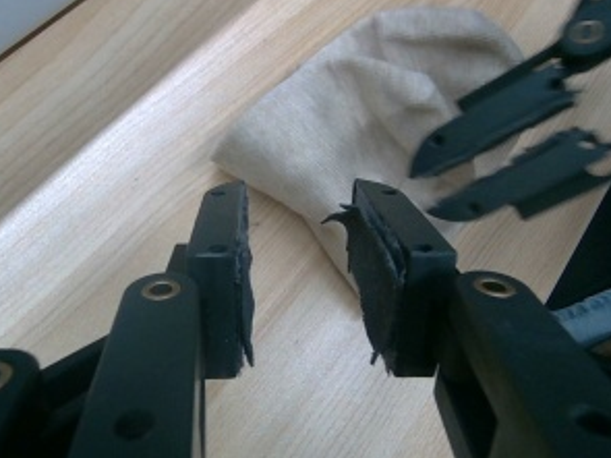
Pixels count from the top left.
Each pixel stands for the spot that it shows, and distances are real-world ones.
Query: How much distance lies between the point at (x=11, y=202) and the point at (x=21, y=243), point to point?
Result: Roughly 1.5 cm.
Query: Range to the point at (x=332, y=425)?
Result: 15.6 cm from the camera.
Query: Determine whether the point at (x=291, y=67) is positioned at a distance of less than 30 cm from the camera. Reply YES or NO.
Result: YES
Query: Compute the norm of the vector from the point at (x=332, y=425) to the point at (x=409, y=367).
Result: Somewhere around 8.0 cm.
